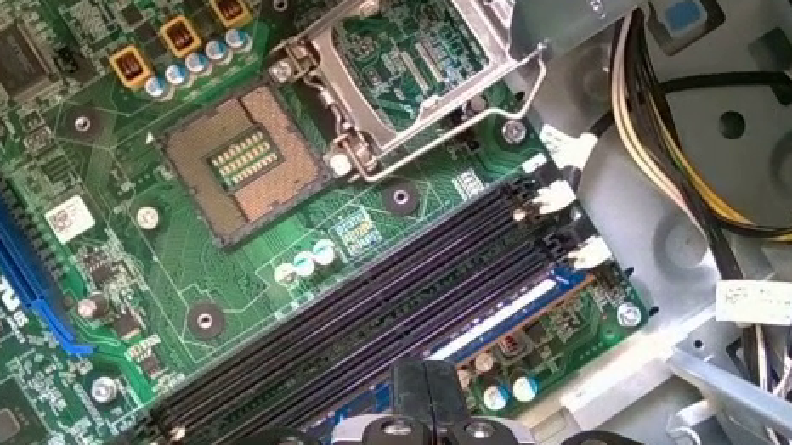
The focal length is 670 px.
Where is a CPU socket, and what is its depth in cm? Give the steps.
Location: (248, 158)
Opposite edges: (210, 108), (278, 216)
Span in the image = √((278 − 210)² + (216 − 108)²) = 128 px
Physical span ≈ 4.1 cm
Distance from the camera = focal length × physical span / span in the image = 670 × 4.1 / 128 = 21.5 cm
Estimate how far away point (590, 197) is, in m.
0.233
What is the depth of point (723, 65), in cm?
23.7
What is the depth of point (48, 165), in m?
0.215
